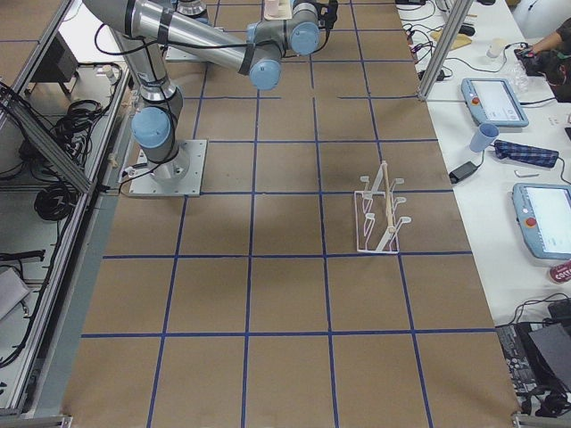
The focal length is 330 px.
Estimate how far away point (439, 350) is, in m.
0.916
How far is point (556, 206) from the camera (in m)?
1.199
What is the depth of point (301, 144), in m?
1.293
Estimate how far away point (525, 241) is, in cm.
114.0
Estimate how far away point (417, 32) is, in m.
1.756
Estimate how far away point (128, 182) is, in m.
1.196
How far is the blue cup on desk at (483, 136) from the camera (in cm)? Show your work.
Real size ≈ 12.2 cm
Edges: (473, 149), (493, 124)
Apparent size = √((493 − 473)² + (149 − 124)²) = 32 px
Depth = focal length × real size / apparent size = 330 × 12.2 / 32 = 125.8 cm
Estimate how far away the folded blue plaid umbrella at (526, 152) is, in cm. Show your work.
Real size ≈ 24.1 cm
Edges: (495, 146), (557, 159)
Apparent size = √((557 − 495)² + (159 − 146)²) = 63 px
Depth = focal length × real size / apparent size = 330 × 24.1 / 63 = 126.2 cm
